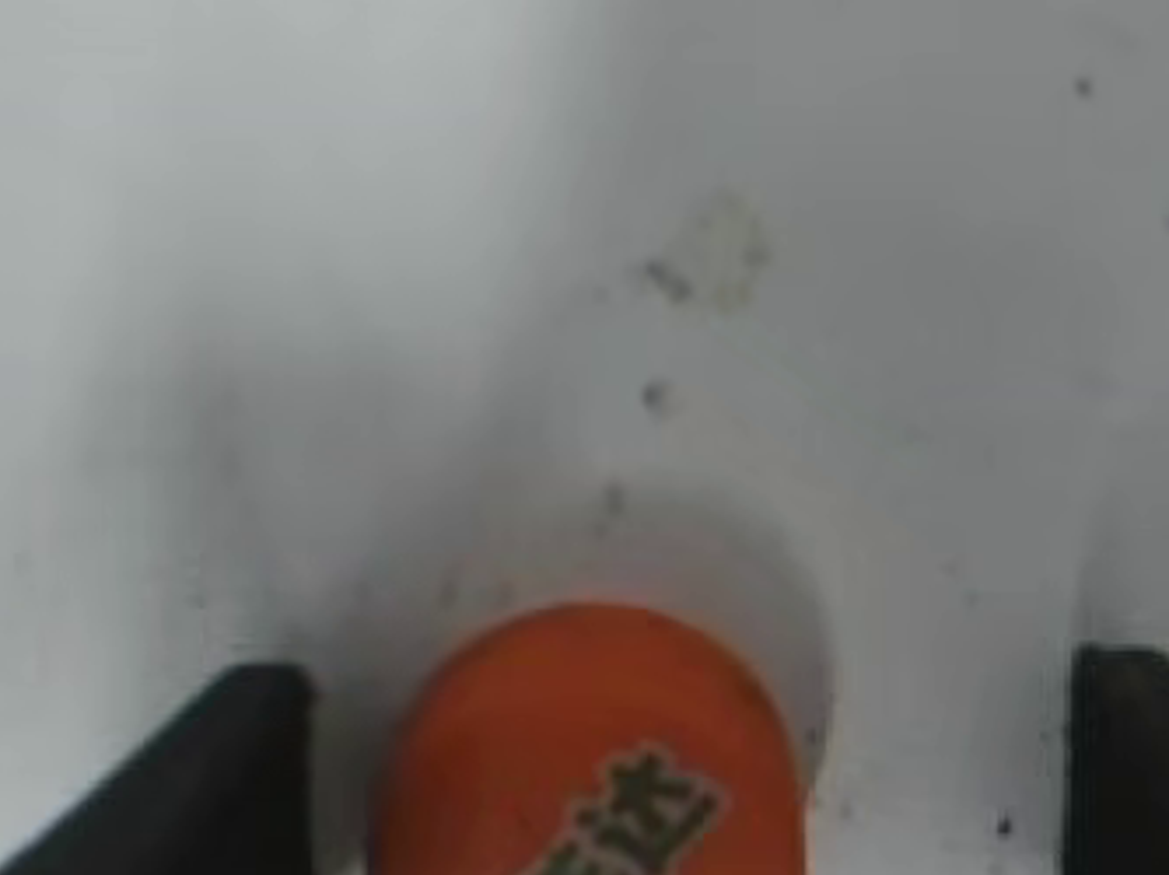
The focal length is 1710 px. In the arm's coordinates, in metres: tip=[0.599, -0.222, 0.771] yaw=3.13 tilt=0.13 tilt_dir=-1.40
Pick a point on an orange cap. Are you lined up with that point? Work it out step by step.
Orange cap: at (589, 834)
Where the gripper would land: (695, 793)
Error right in the picture ≈ -0.006 m
Error up in the picture ≈ 0.007 m (as if seen from straight overhead; perspective puts the point's pixel below the landing spot)
Picture right, in the arm's axes = (cos(yaw), sin(yaw)) = (cos(3.13), sin(3.13)) = (-1.000, 0.012)
Picture up, in the arm's axes = (-sin(yaw), cos(yaw)) = (-0.012, -1.000)
Move = error right · picture right + error up · picture up = -0.006 · (-1.000, 0.012) + 0.007 · (-0.012, -1.000) = (0.006, -0.007) m
Goal = tip + move = (0.599, -0.222) + (0.006, -0.007) = (0.605, -0.229) m
Length of the move = √(0.006² + (-0.007)²) = 0.009 m
Lined up (within 0.02 m)? 0.009 < 0.02, so yes
